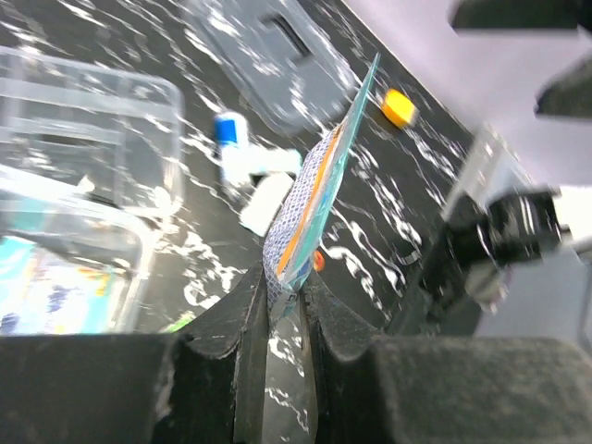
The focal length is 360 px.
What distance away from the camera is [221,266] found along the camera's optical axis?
380 millimetres

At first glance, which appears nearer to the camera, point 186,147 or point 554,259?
point 186,147

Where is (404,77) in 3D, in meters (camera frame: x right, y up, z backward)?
(0.199, 0.254, -0.621)

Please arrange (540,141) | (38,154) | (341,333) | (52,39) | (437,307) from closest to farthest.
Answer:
(341,333) → (38,154) → (52,39) → (437,307) → (540,141)

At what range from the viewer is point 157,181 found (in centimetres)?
37.7

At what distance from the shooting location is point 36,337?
0.034m

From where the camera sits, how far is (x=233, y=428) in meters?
0.066

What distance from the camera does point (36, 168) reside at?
33.0cm

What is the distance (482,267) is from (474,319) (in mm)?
81

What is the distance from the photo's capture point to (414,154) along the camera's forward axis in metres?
0.570

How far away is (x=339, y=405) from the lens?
5.3 centimetres

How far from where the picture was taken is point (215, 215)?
394 millimetres

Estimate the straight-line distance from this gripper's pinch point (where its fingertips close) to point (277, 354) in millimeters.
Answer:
257

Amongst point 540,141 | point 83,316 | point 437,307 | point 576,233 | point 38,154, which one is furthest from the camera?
point 540,141

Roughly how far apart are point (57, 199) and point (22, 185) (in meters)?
0.020

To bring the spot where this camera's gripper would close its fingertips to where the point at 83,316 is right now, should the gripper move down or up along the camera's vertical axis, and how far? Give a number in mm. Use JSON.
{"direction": "down", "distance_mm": 54}

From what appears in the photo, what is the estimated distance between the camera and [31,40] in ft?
1.194

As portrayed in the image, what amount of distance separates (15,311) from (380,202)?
42.1cm

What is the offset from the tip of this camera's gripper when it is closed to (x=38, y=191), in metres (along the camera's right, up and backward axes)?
(-0.151, 0.039, -0.070)

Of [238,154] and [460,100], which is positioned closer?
[238,154]

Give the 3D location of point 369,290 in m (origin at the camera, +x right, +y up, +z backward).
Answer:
(0.100, -0.083, -0.454)

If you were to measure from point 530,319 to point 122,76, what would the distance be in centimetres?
67.5

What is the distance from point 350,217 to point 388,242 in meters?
0.067

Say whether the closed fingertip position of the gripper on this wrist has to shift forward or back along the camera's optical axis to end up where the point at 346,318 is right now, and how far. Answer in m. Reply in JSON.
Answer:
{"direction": "back", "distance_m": 0.062}

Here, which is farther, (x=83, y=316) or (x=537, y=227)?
(x=537, y=227)

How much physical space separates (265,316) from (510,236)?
42.6cm

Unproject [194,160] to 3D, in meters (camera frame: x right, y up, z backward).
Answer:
(-0.105, 0.071, -0.403)
